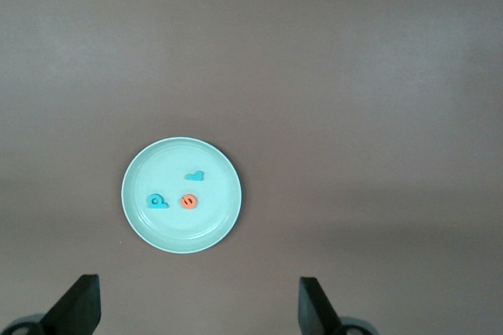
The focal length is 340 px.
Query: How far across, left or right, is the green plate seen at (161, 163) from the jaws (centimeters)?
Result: left: 9.1 cm
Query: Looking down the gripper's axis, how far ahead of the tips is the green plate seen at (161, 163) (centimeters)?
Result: roughly 41.0 cm
